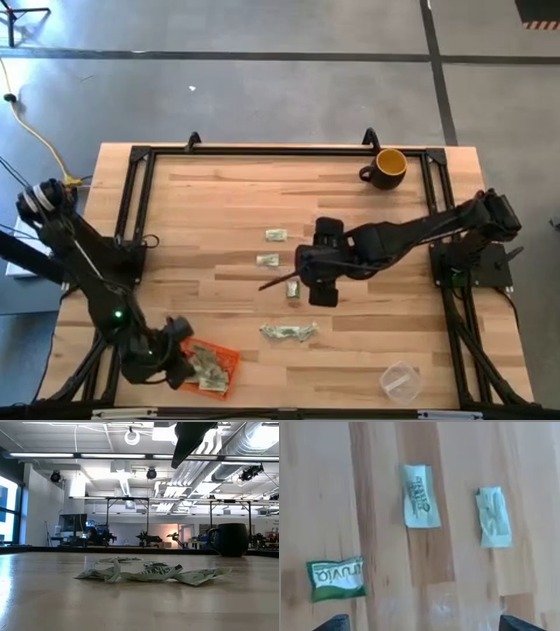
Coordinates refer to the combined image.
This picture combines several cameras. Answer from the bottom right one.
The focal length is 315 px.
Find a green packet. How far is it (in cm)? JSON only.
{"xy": [336, 579], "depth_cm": 26.9}
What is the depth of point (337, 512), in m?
0.280
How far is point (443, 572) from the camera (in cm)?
29.7
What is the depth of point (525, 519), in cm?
32.2
